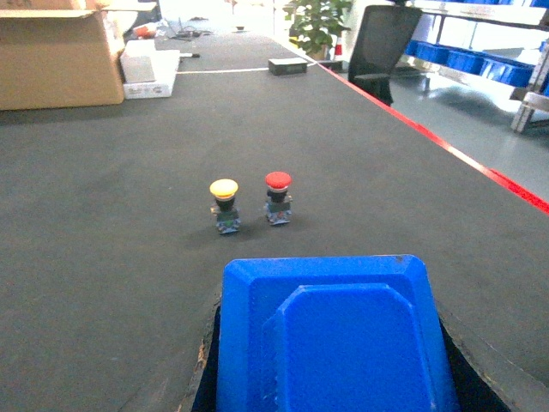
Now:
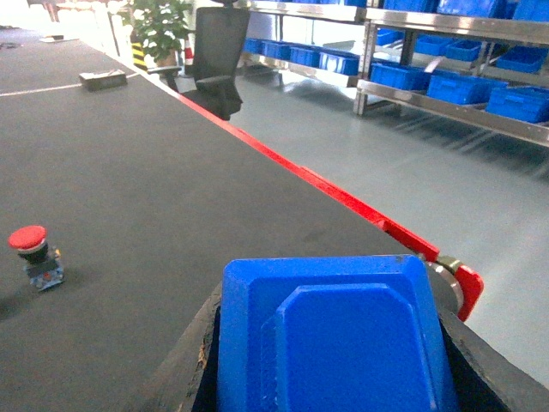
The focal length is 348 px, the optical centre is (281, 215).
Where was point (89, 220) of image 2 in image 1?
[298, 180]
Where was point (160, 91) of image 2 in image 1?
[338, 81]
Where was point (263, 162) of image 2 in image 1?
[449, 158]
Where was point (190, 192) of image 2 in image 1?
[381, 173]
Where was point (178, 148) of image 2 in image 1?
[363, 133]
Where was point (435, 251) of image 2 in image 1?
out of view
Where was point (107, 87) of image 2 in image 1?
[290, 73]
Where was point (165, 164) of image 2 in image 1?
[353, 145]
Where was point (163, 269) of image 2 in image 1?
[369, 232]
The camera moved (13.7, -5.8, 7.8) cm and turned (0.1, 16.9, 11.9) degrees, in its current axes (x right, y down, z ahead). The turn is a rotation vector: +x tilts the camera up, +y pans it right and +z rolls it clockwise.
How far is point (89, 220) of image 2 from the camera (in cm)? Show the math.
Match in image 1: (298, 180)
Lens distortion: small
Without the rotation = (298, 180) rotated by (-0.1, -16.9, -11.9) degrees = (186, 188)
Parallax in x = 186 - 89 = 97 px
Pixels from centre = 186 - 281 = -95 px
Depth = (focal length × move right - pixels from centre × move ahead) / parallax = (348 × 13.7 - (-95) × 7.8) / 97 = (4767.6 - (-741)) / 97 = 5508.6 / 97 = 56.8 cm
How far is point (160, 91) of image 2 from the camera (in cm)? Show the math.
Match in image 1: (338, 81)
Lens distortion: small
Without the rotation = (338, 81) rotated by (-0.1, -16.9, -11.9) degrees = (206, 83)
Parallax in x = 206 - 160 = 46 px
Pixels from centre = 206 - 281 = -75 px
Depth = (focal length × move right - pixels from centre × move ahead) / parallax = (348 × 13.7 - (-75) × 7.8) / 46 = (4767.6 - (-585)) / 46 = 5352.6 / 46 = 116.4 cm
